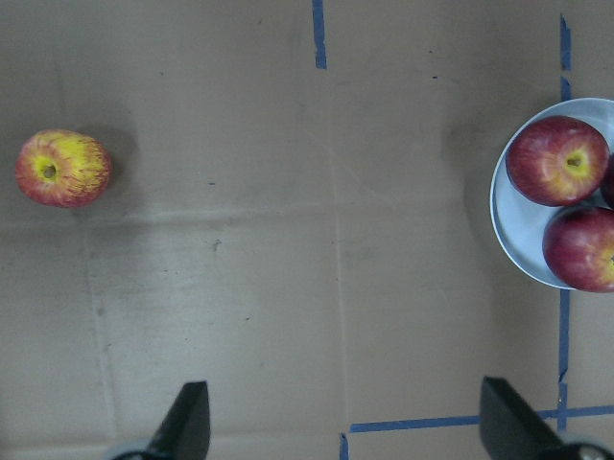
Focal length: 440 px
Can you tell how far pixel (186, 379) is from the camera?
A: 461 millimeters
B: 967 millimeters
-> A
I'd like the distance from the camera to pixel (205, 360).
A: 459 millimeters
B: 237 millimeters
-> A
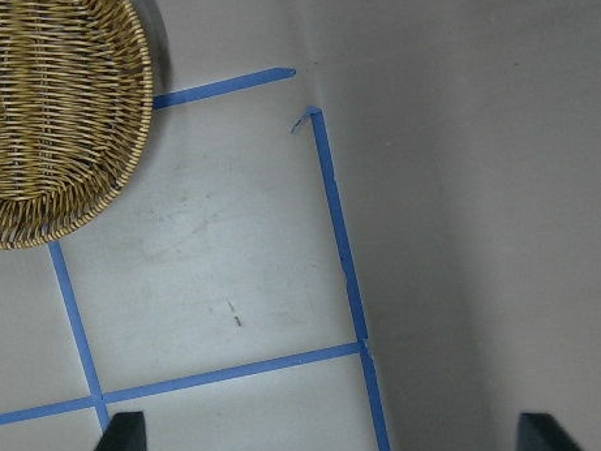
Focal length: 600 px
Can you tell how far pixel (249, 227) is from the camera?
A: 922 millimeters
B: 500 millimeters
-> B
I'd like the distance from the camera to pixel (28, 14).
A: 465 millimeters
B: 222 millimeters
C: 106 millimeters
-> A
